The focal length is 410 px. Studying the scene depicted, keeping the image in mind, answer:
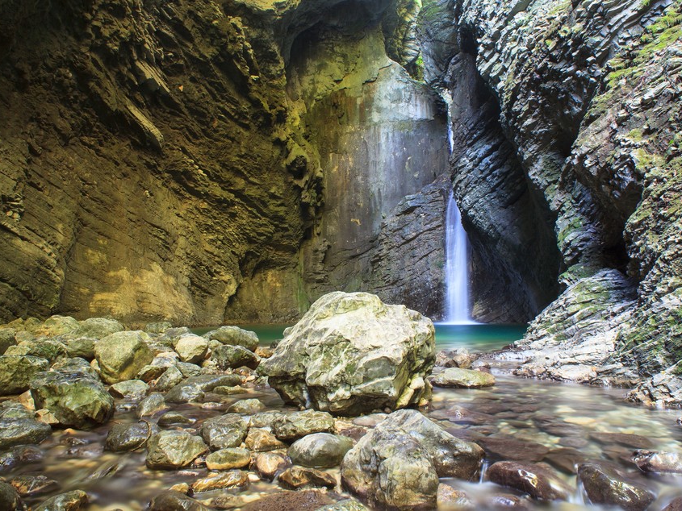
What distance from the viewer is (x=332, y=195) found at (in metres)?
26.6

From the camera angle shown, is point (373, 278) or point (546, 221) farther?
point (373, 278)

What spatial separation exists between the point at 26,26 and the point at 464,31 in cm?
1634

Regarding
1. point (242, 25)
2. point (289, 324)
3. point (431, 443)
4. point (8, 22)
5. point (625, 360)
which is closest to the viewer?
point (431, 443)

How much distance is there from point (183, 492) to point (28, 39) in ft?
45.2

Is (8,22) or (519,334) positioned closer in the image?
(8,22)

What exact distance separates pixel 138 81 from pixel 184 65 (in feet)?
7.91

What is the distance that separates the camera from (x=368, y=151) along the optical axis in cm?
2728

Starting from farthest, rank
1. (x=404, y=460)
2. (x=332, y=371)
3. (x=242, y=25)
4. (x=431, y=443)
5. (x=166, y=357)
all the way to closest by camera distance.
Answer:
(x=242, y=25) > (x=166, y=357) > (x=332, y=371) > (x=431, y=443) > (x=404, y=460)

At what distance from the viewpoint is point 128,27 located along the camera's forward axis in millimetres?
13900

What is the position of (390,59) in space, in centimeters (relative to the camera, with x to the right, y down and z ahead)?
(360, -1430, 2954)

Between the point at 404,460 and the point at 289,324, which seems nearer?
the point at 404,460

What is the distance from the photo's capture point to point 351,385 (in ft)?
12.9

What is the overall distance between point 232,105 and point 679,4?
15.9 m

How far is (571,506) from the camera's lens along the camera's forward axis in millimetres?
2370

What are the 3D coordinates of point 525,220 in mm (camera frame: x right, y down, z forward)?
(7014, -1330, 15275)

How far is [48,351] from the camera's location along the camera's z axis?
6.33 m

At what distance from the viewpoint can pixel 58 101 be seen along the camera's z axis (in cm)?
1267

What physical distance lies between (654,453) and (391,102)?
90.4 ft

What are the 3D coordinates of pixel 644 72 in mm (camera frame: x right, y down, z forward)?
(6104, -3674, 8050)

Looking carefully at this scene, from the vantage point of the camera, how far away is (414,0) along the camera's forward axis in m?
28.9

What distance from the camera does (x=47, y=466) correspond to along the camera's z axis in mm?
3053

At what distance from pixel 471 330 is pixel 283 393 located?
42.6 feet
